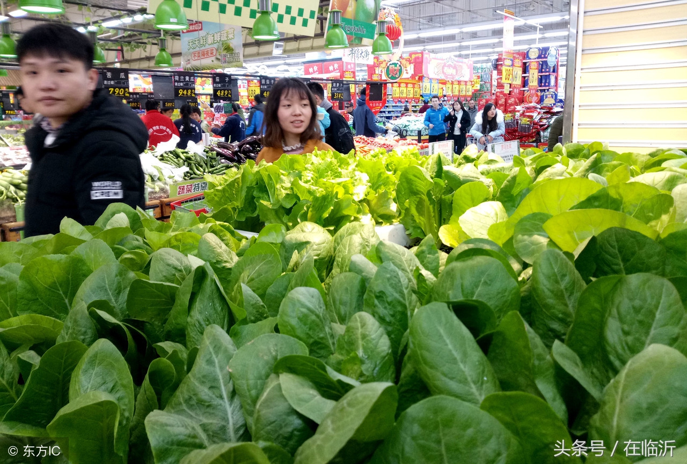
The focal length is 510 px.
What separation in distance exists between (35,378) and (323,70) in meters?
15.9

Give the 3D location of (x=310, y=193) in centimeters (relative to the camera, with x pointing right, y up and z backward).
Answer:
(-11, 13, -171)

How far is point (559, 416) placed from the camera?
1.50 ft

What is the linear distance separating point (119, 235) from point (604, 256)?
0.84 metres

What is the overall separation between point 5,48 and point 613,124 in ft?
27.6

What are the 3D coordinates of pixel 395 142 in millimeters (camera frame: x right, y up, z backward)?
(696, 1204, -6895)

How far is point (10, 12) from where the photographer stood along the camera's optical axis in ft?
35.7

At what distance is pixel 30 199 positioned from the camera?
74.0 inches

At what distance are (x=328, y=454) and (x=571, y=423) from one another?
26 cm

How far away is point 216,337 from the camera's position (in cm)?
55

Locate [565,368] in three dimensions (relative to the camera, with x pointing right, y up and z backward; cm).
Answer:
(19, -12, -45)

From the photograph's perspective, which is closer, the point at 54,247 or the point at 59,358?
the point at 59,358

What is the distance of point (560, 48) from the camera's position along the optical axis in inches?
780

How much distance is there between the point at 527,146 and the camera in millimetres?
9977

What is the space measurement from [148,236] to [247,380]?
1.88 ft

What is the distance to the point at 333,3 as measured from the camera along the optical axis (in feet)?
22.8

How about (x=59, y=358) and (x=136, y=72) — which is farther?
(x=136, y=72)

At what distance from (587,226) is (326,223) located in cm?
106

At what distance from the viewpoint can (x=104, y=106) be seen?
1.83 m

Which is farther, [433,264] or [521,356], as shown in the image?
[433,264]

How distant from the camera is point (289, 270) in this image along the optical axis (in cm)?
83

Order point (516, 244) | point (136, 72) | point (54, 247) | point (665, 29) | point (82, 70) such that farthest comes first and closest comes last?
1. point (136, 72)
2. point (665, 29)
3. point (82, 70)
4. point (54, 247)
5. point (516, 244)

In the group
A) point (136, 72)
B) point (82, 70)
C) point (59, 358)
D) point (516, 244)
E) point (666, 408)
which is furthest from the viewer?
point (136, 72)
